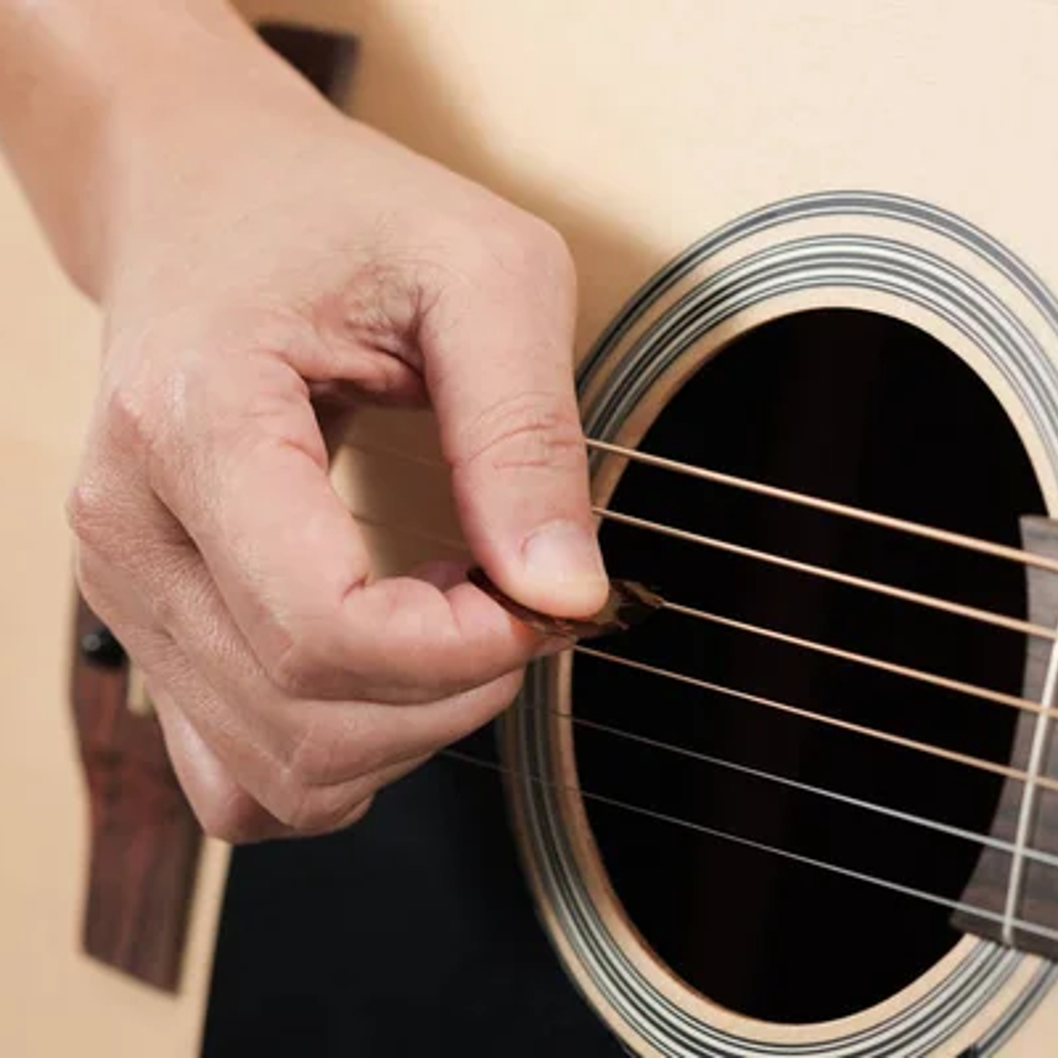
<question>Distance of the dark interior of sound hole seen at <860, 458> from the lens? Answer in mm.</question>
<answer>That's 345 millimetres.</answer>
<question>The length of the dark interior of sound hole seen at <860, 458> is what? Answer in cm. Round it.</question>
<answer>Roughly 10 centimetres at its longest.</answer>
